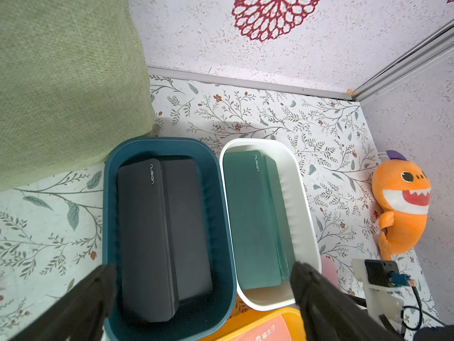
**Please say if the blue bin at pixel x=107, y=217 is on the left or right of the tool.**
Left

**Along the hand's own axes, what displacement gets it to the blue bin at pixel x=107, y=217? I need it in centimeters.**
Left: 12.5 cm, down: 7.7 cm and forward: 12.6 cm

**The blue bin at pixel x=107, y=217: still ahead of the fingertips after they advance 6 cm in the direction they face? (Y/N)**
Y

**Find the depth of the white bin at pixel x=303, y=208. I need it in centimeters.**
34.7 cm

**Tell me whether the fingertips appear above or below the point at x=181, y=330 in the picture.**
Above

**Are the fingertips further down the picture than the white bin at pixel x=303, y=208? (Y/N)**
Y

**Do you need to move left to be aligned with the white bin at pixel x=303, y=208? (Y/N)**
N

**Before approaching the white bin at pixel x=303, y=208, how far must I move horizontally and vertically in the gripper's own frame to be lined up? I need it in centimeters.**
Right: 16.7 cm and down: 13.5 cm

